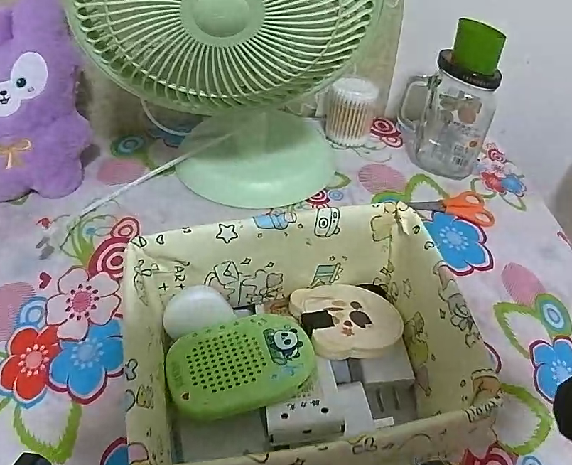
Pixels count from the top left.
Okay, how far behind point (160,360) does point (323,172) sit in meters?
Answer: 0.219 meters.
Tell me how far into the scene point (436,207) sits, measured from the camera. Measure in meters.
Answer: 0.461 meters.
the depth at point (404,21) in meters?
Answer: 0.501 meters.
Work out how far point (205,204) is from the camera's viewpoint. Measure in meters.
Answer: 0.436 meters.
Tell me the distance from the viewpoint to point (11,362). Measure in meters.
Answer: 0.295 meters.
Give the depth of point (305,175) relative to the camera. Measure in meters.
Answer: 0.452 meters.
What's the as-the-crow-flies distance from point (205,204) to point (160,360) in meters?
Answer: 0.216 meters.
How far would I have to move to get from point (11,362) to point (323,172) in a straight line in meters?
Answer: 0.356 meters.
